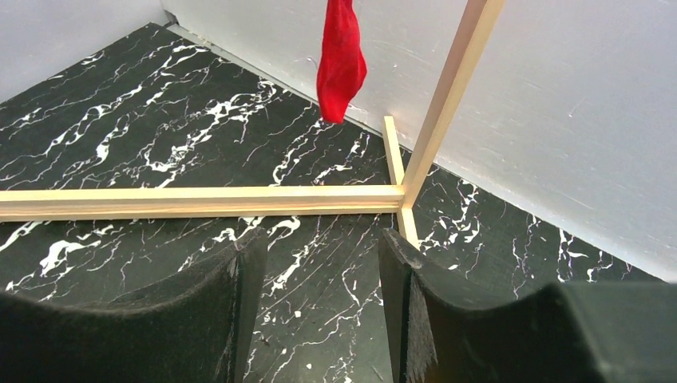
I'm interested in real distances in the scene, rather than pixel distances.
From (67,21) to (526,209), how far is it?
0.70 meters

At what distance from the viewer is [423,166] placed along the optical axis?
0.33 m

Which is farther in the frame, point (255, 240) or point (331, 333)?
point (331, 333)

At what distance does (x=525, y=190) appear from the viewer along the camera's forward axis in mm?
424

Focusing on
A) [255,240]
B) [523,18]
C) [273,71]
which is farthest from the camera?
[273,71]

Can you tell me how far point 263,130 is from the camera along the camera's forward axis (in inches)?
18.59

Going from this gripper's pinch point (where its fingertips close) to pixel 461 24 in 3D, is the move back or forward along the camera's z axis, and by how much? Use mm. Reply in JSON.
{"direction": "forward", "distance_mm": 75}

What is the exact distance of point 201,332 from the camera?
2.95 inches

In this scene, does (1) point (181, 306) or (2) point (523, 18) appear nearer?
(1) point (181, 306)

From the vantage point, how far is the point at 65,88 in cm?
49.2

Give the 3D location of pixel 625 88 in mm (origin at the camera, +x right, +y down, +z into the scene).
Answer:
(250, -93, 298)

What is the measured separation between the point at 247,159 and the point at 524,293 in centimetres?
36.0

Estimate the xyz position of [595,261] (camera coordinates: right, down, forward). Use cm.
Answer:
(29.7, 7.7, 39.5)

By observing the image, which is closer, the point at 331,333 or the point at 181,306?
the point at 181,306

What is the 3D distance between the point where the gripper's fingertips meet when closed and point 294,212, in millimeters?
249

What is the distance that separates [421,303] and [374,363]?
281 mm

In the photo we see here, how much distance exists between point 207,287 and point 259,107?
1.472 ft

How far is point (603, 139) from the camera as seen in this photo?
335 millimetres

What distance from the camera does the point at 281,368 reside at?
315mm

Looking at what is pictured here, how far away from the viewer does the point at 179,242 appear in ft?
1.23

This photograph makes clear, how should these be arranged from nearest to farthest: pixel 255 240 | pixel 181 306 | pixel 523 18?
pixel 181 306 < pixel 255 240 < pixel 523 18

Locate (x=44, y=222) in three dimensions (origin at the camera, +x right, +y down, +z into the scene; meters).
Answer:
(-0.325, 0.030, 0.376)

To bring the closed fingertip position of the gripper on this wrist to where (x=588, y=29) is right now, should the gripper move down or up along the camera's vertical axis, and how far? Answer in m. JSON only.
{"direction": "up", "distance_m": 0.156}

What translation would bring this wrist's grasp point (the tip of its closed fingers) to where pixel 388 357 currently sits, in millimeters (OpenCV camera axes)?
(54, 135, 176)

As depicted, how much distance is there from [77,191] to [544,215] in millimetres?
525

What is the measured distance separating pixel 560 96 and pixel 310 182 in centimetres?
28.0

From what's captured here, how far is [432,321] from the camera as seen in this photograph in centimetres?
6.7
